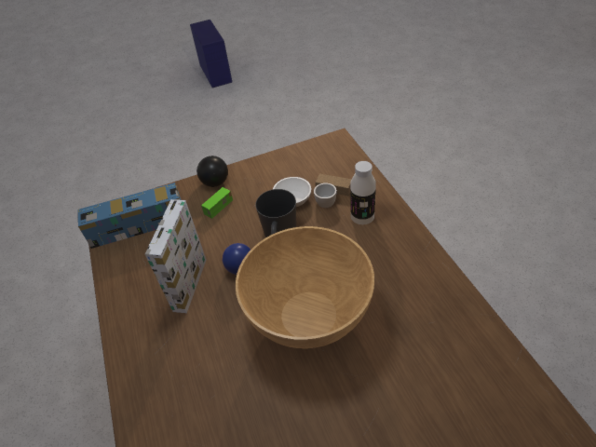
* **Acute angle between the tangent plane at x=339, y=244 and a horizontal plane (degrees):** 78
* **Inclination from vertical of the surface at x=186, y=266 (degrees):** 0
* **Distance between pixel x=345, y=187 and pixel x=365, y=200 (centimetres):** 10.0
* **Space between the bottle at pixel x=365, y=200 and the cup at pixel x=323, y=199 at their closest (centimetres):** 3.8
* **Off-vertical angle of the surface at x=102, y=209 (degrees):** 90
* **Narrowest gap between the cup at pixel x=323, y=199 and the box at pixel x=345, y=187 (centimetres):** 0.6
